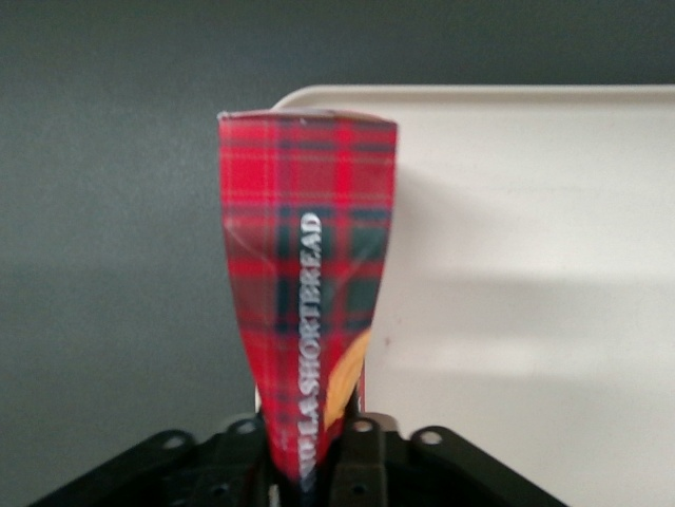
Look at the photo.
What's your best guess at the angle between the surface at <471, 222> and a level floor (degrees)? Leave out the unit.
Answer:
2
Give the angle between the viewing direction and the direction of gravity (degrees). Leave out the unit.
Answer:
5
